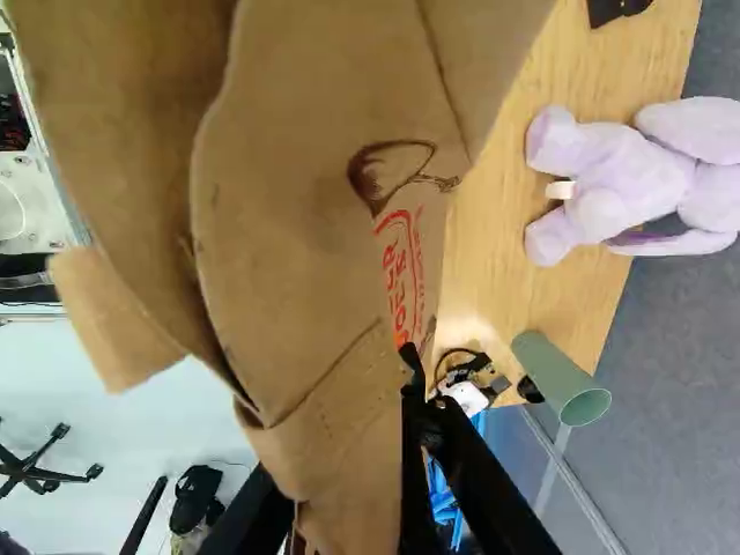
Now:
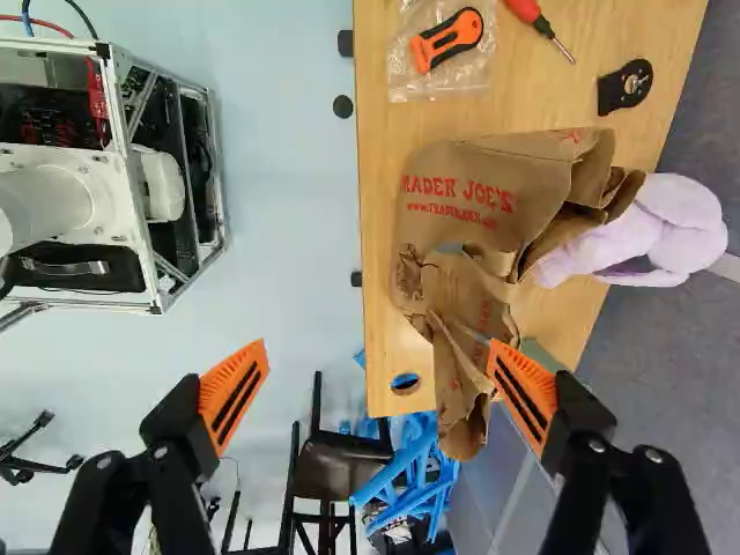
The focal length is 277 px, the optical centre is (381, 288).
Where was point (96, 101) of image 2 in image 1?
[18, 100]
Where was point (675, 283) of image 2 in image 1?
[719, 247]
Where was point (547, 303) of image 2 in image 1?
[550, 286]
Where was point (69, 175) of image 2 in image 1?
out of view
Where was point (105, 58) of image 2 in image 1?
[12, 51]
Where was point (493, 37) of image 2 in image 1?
out of view
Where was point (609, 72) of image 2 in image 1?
out of view
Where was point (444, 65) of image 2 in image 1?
out of view
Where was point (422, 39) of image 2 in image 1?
out of view
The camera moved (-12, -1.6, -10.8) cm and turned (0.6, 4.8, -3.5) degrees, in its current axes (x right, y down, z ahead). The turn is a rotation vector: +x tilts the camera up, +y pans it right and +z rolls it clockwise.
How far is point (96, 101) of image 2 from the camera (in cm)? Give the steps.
Match in image 1: (18, 100)
Lens distortion: too large to triangulate
Depth ≈ 50.5 cm
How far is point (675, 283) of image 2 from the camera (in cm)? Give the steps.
Match in image 1: (719, 247)
Lens distortion: too large to triangulate
Depth ≈ 50.8 cm
